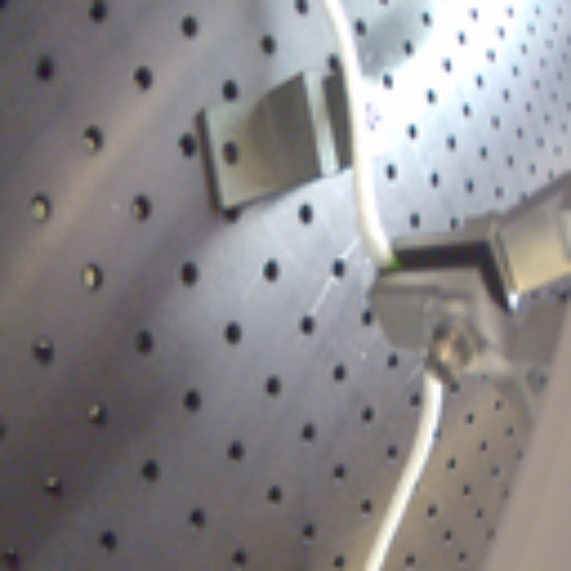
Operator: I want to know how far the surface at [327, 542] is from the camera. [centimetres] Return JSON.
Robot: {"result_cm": 20.3}
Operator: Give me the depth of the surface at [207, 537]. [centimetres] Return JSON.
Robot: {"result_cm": 16.9}
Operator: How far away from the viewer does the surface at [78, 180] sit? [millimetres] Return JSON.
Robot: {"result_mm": 140}
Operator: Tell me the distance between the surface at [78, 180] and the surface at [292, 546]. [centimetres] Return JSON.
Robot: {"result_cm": 14.0}
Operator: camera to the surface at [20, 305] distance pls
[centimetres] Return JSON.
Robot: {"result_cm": 13.0}
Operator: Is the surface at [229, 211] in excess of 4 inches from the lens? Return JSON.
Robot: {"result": true}
